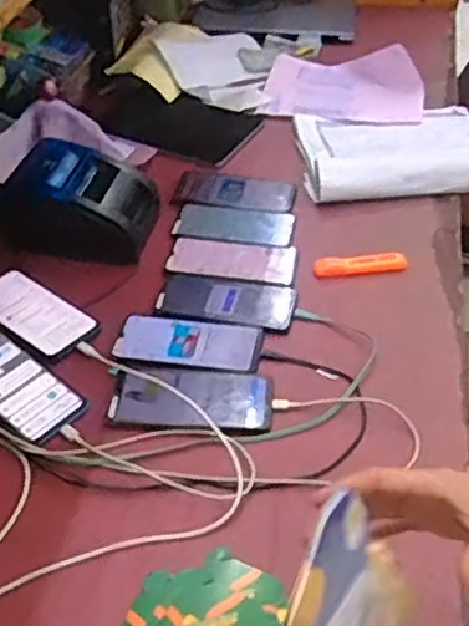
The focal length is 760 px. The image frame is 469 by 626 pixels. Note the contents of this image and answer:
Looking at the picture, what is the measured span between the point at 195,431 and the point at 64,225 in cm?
46.8

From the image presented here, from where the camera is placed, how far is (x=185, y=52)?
1408mm

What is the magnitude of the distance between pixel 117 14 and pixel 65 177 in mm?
505

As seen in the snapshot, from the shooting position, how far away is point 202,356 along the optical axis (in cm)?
85.7

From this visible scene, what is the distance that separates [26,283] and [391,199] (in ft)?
1.74

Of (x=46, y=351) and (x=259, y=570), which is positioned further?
(x=46, y=351)

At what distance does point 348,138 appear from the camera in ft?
4.07

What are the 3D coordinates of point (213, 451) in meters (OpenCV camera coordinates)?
(-0.021, 0.137, 0.748)

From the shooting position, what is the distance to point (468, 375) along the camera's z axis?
841 millimetres

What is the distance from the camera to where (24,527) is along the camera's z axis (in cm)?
70.5

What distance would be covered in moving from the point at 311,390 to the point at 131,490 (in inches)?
8.89

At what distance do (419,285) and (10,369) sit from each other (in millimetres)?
517

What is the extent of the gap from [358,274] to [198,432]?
0.34 metres

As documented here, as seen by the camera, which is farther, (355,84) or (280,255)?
(355,84)

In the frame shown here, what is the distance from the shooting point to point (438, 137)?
121.4 centimetres

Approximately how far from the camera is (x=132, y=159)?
1.15 metres

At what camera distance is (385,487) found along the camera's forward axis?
0.44 metres

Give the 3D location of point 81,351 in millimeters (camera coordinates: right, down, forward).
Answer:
(-175, 44, 867)

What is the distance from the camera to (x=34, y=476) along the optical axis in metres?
0.74

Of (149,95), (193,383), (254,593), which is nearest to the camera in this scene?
(254,593)

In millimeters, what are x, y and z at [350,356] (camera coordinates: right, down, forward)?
(133, 50, 863)

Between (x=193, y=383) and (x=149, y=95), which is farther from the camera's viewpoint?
(x=149, y=95)

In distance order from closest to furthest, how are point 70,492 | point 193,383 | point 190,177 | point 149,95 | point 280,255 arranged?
point 70,492, point 193,383, point 280,255, point 190,177, point 149,95
